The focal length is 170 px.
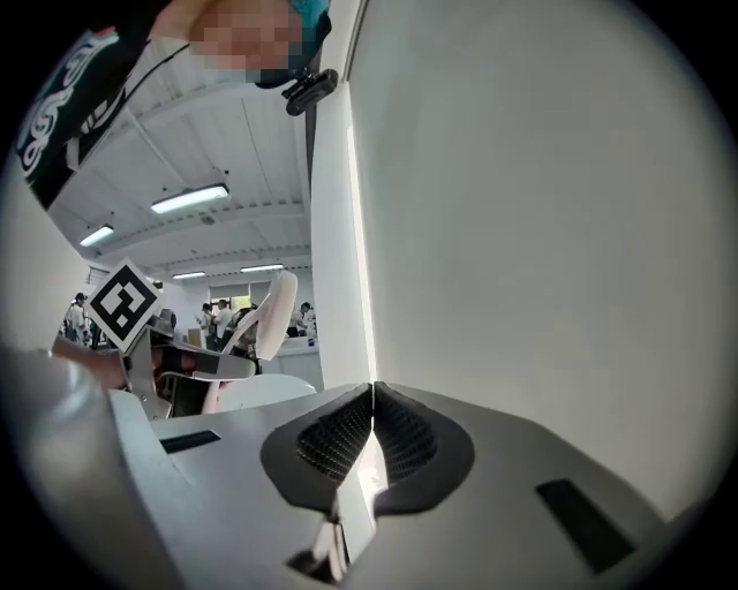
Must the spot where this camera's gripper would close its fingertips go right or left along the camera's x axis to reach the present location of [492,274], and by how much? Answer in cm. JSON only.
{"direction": "right", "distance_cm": 12.4}

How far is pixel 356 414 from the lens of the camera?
0.281ft

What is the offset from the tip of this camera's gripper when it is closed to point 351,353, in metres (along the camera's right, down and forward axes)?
(-0.060, 0.139, 0.444)

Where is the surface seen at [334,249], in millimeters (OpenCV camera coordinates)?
(-125, -152, 575)

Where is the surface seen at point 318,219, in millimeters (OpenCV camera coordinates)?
(-186, -263, 573)

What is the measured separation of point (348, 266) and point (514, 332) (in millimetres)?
513

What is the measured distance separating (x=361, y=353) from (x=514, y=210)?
54.0 cm

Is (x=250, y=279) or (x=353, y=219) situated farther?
(x=250, y=279)

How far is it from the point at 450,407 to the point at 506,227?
0.497 feet

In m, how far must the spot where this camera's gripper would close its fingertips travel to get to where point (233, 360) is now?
0.149

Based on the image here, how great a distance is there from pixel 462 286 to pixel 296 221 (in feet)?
11.341

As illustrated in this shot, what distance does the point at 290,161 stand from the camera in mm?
1708

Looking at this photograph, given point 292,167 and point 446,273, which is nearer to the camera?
point 446,273

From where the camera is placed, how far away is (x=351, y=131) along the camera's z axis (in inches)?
25.79

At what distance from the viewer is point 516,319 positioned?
0.417 feet

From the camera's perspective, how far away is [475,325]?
0.174 metres

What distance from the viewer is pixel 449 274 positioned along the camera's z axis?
0.211m

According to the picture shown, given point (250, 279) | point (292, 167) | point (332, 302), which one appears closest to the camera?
point (332, 302)

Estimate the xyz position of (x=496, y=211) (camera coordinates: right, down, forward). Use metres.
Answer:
(0.116, -0.078, 0.134)

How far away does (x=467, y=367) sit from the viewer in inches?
7.25

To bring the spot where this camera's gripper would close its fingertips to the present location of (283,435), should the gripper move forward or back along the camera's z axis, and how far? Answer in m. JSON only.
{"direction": "back", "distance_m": 0.059}

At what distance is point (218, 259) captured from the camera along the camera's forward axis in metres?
3.601

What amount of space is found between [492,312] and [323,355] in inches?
19.54

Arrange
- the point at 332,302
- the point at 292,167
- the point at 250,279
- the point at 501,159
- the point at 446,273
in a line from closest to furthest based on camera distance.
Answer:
the point at 501,159, the point at 446,273, the point at 332,302, the point at 292,167, the point at 250,279

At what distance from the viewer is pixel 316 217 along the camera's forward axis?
1.876 ft

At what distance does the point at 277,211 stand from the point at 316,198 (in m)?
2.529

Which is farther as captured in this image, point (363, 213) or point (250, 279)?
point (250, 279)
